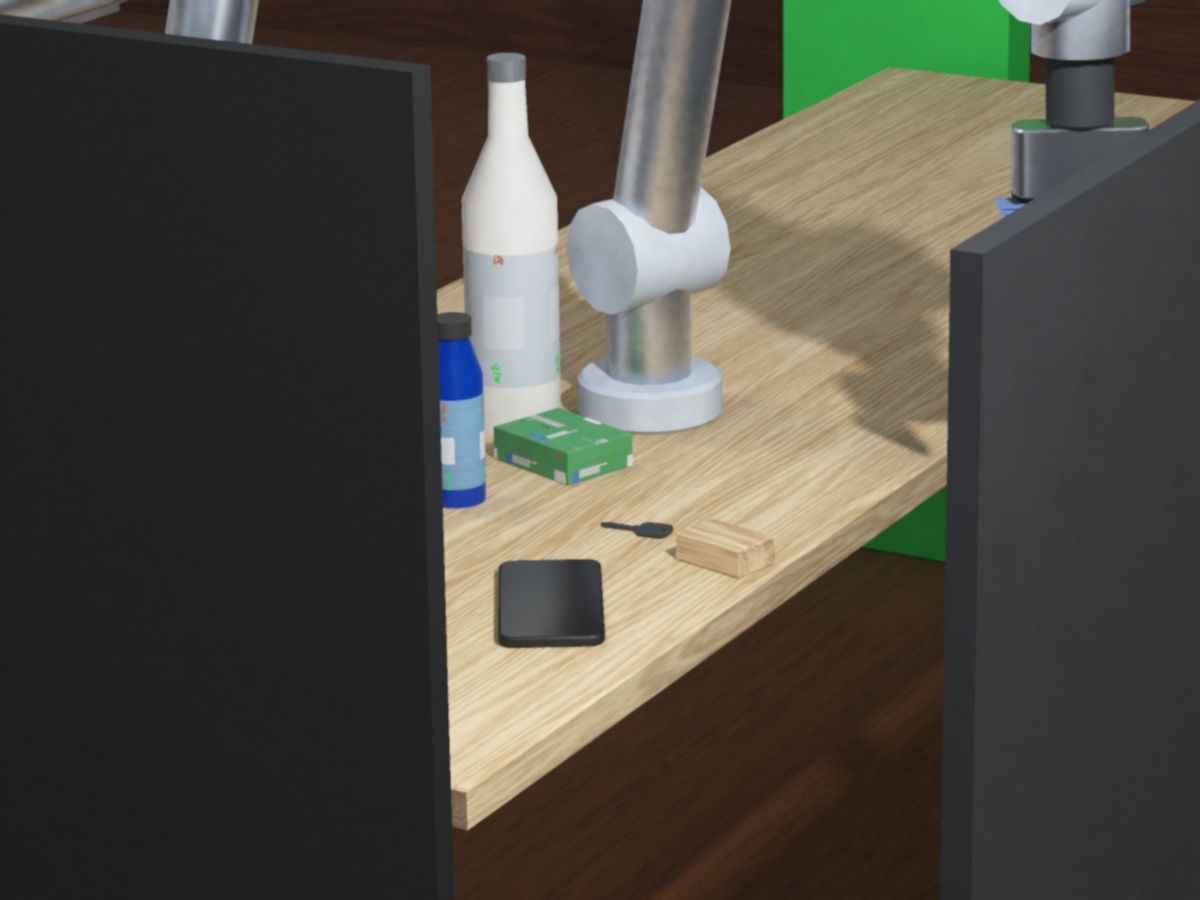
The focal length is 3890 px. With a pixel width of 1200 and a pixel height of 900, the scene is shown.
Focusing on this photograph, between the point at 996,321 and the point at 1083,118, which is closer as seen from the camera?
the point at 996,321

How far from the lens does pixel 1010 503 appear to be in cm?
224.9

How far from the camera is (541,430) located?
9.984 ft

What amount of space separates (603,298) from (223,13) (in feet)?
1.262

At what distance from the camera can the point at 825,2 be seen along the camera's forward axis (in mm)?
4388

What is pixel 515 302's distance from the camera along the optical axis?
3.082 meters

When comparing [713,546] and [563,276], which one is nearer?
[713,546]

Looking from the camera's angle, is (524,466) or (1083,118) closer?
(1083,118)

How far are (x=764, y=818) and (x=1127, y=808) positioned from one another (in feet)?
4.512

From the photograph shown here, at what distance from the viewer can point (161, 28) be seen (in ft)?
23.762

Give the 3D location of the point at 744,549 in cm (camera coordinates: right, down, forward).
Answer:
(10.4, 7.2, 280.4)

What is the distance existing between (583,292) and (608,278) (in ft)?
0.122

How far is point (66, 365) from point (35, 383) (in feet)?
0.098

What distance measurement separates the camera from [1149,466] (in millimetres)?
2446

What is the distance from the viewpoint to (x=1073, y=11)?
2.642m

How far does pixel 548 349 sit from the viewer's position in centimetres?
310.9

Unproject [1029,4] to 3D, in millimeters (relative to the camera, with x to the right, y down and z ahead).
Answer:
(293, -304, 2656)

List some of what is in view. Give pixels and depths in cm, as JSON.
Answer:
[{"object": "key", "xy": [643, 529], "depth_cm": 289.9}, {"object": "box", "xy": [563, 446], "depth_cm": 300.6}]
